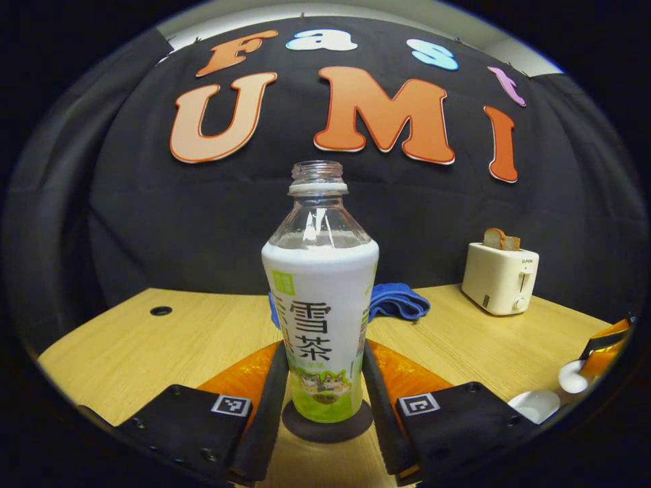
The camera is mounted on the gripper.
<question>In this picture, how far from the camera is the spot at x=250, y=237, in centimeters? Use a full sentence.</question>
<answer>The spot at x=250, y=237 appears at a camera distance of 45.9 cm.</answer>
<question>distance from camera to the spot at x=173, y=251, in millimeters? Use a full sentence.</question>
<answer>The spot at x=173, y=251 is at a depth of 448 mm.</answer>
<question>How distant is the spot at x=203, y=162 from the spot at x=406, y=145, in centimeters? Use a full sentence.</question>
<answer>Going straight from the spot at x=406, y=145 to the spot at x=203, y=162 covers 47.5 cm.</answer>
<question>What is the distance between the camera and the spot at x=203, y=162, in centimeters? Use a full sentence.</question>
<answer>Seen from the camera, the spot at x=203, y=162 lies at a depth of 41.0 cm.</answer>
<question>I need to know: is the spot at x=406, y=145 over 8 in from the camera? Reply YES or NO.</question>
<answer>YES</answer>
